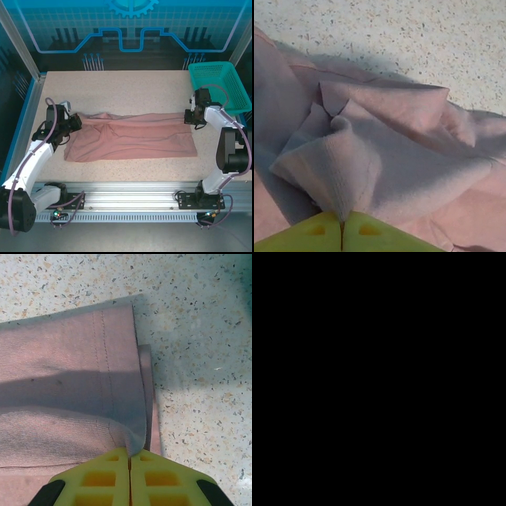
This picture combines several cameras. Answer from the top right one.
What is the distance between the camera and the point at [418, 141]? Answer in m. 0.271
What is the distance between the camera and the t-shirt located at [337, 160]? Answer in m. 0.099
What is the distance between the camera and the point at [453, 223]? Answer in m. 0.303
